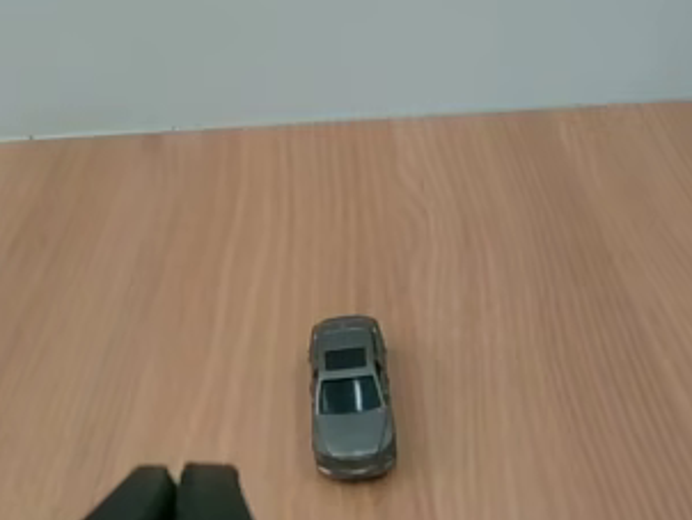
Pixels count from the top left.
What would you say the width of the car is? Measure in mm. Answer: approximately 26 mm
